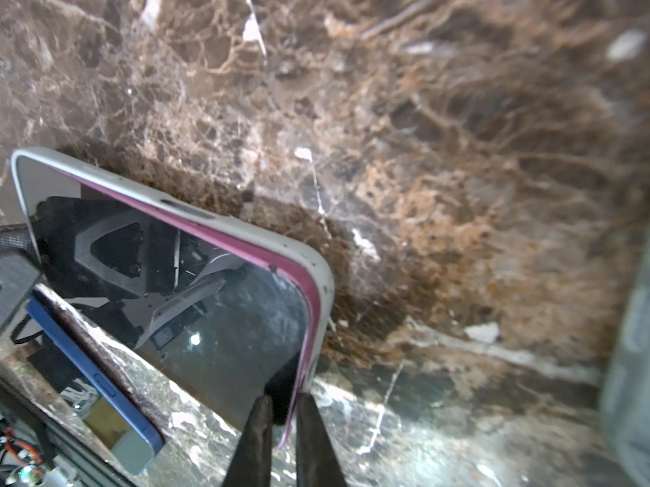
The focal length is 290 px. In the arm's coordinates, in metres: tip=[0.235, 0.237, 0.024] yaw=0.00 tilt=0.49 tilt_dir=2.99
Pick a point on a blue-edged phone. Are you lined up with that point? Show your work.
Blue-edged phone: at (134, 449)
Going straight down, the gripper lands at: (283, 408)
Gap right in the picture ≈ -0.115 m
Gap up in the picture ≈ -0.107 m
Picture right, in the arm's axes = (cos(yaw), sin(yaw)) = (cos(0.00), sin(0.00)) = (1.000, 0.000)
Picture up, in the arm's axes = (-sin(yaw), cos(yaw)) = (0.000, 1.000)
Move = gap right × picture right + gap up × picture up = -0.115 × (1.000, 0.000) + (-0.107) × (0.000, 1.000) = (-0.115, -0.107) m
New position = tip + move = (0.235, 0.237) + (-0.115, -0.107) = (0.120, 0.130) m
Length of the move = √((-0.115)² + (-0.107)²) = 0.157 m
Lined up (within 0.02 m)? 0.157 ≥ 0.02, so no
